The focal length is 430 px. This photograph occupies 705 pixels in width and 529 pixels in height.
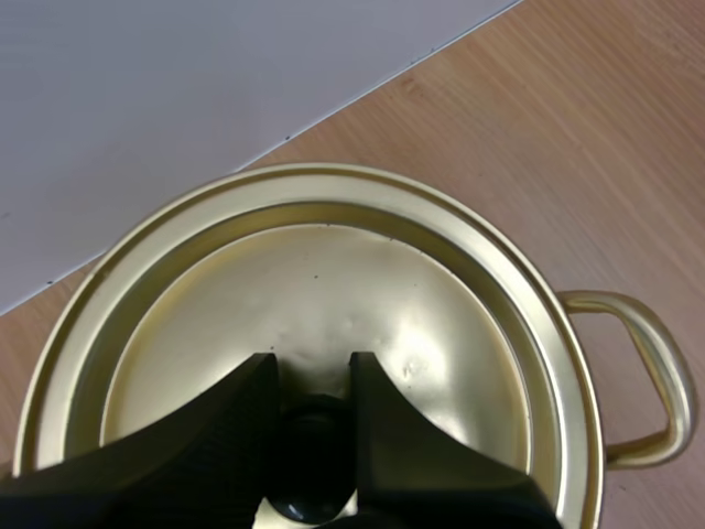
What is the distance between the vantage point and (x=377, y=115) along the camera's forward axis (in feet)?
0.74

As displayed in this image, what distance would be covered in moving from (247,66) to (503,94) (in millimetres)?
133

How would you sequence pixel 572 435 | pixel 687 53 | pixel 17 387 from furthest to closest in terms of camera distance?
pixel 687 53, pixel 17 387, pixel 572 435

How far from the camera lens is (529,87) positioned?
228 mm

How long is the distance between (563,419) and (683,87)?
20.9 cm

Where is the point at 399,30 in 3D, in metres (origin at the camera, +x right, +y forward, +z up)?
(0.020, 0.215, 0.118)

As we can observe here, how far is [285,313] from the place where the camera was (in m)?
0.14

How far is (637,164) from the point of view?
22.0 cm

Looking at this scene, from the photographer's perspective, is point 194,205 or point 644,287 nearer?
point 194,205

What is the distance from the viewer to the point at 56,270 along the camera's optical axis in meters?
0.20

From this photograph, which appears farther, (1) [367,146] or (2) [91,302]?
(1) [367,146]

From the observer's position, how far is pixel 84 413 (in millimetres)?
124

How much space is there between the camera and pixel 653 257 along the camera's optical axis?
21.1 cm

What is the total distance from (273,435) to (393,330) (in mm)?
47

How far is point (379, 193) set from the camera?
0.13 meters

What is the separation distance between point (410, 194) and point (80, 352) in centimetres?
10.8

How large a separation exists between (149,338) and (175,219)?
3.8cm

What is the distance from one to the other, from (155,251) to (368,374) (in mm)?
75

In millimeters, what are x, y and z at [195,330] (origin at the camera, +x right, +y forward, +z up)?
(-52, 134, -21)

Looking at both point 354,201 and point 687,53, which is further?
point 687,53

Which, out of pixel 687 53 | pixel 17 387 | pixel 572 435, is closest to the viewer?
pixel 572 435

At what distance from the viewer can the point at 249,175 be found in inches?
5.23

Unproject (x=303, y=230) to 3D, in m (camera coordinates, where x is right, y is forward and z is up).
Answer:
(-0.018, 0.138, 0.011)
